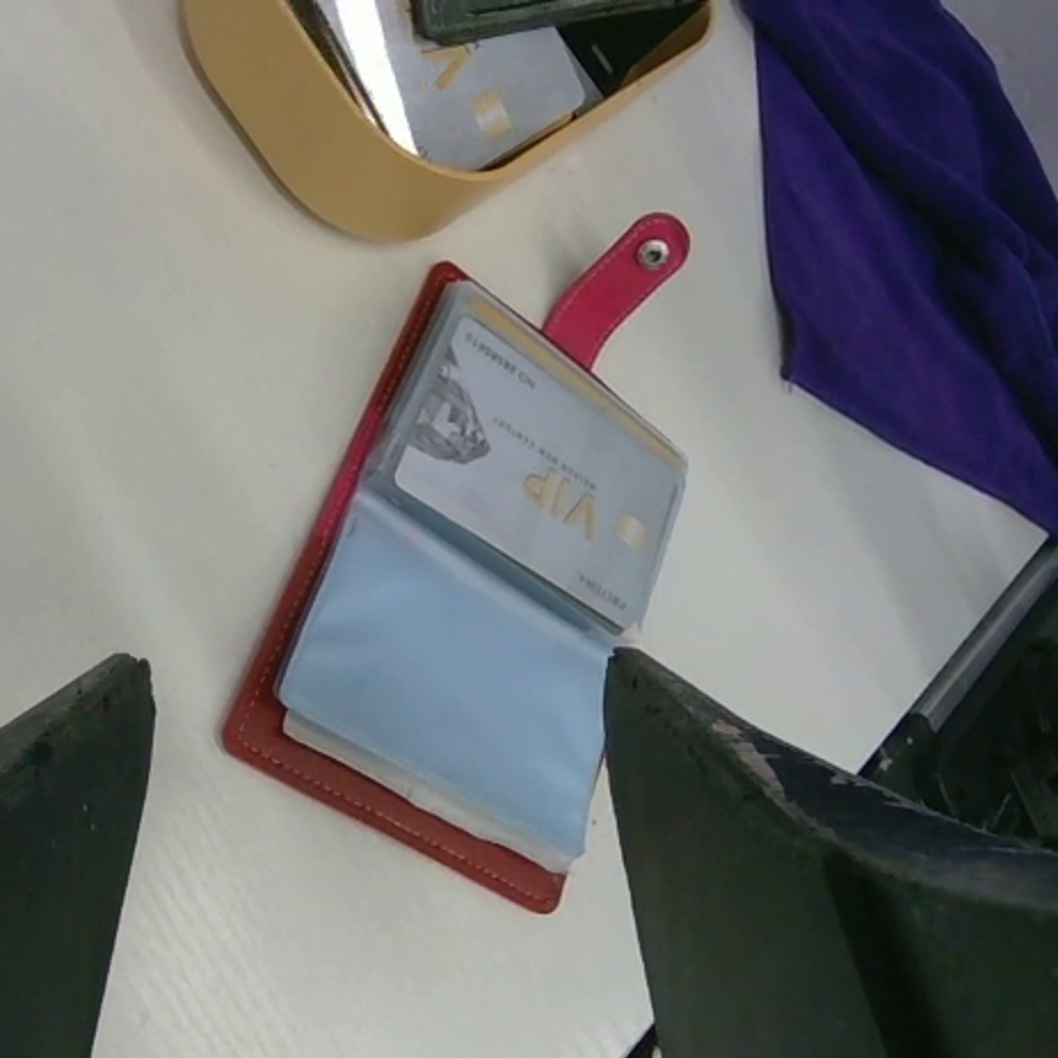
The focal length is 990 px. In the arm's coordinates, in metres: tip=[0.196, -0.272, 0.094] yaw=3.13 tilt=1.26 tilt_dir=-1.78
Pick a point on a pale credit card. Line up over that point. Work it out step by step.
Pale credit card: at (538, 462)
Going straight down, the gripper lands at: (176, 742)
Offset right in the picture ≈ 0.091 m
Offset up in the picture ≈ 0.079 m
Picture right, in the arm's axes = (cos(yaw), sin(yaw)) = (cos(3.13), sin(3.13)) = (-1.000, 0.012)
Picture up, in the arm's axes = (-sin(yaw), cos(yaw)) = (-0.012, -1.000)
Move = offset right · picture right + offset up · picture up = 0.091 · (-1.000, 0.012) + 0.079 · (-0.012, -1.000) = (-0.092, -0.078) m
New position = tip + move = (0.196, -0.272) + (-0.092, -0.078) = (0.104, -0.350) m
Length of the move = √((-0.092)² + (-0.078)²) = 0.121 m
Lined up before the move (within 0.02 m)? 0.121 ≥ 0.02, so no
